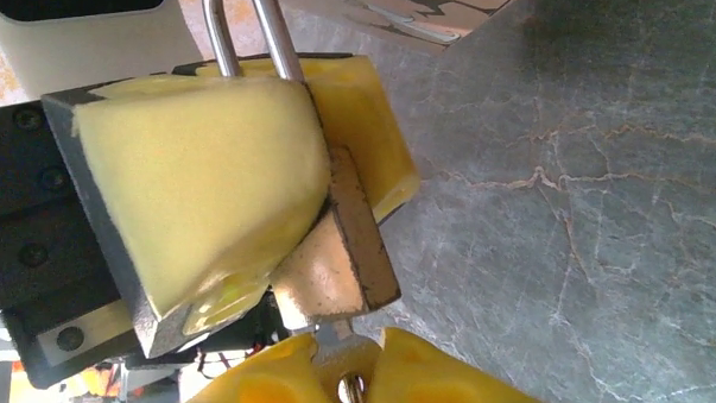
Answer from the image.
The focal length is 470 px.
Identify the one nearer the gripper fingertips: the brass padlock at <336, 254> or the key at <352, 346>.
key
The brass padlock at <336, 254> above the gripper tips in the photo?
yes
